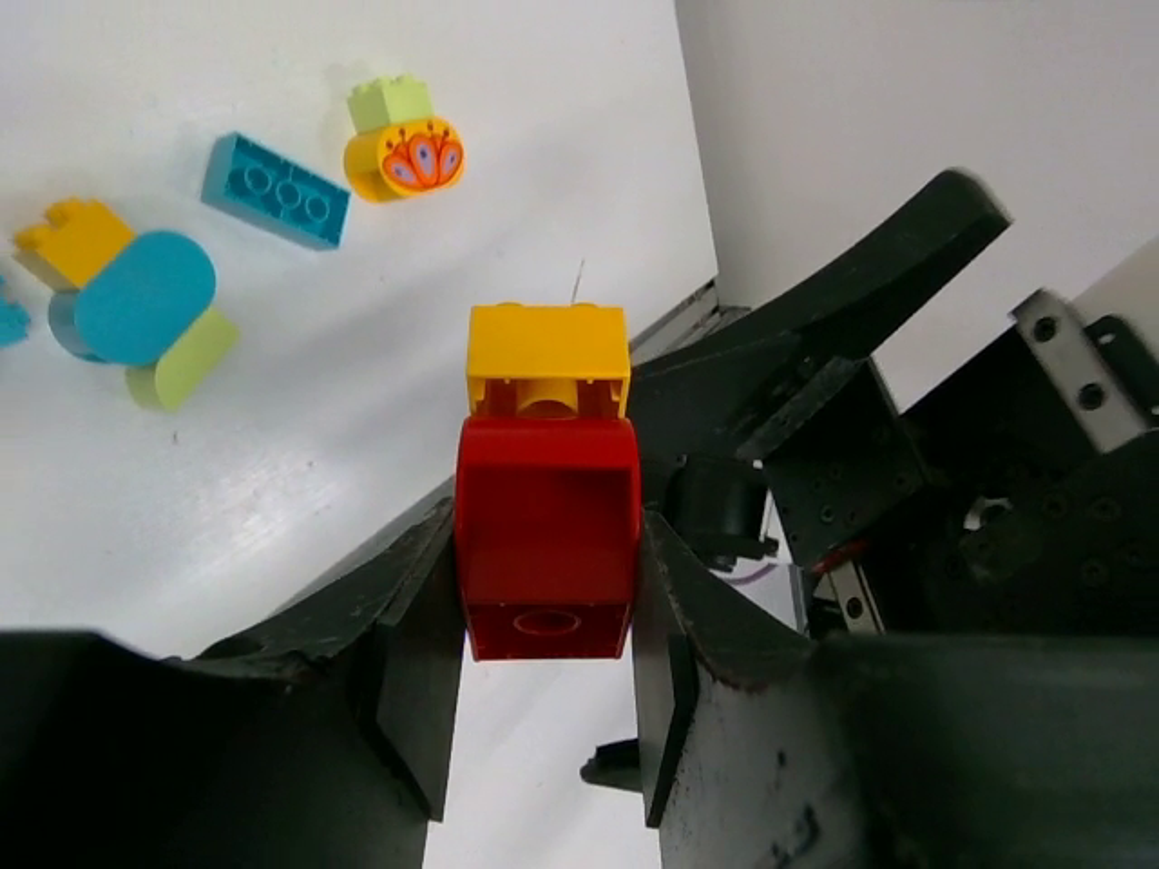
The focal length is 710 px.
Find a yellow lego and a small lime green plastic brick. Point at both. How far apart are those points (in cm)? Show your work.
Yellow lego: pixel (540, 361), depth ~ 13.8 cm
Small lime green plastic brick: pixel (381, 104), depth ~ 37.5 cm
Offset across the image ~ 19.1 cm
Depth offset = 37.5 - 13.8 = 23.7 cm
Distance = sqrt(offset across the image**2 + depth offset**2) = sqrt(19.1**2 + 23.7**2) = 30.4 cm
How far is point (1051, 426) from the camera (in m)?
0.166
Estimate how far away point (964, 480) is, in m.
0.182
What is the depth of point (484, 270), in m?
0.482
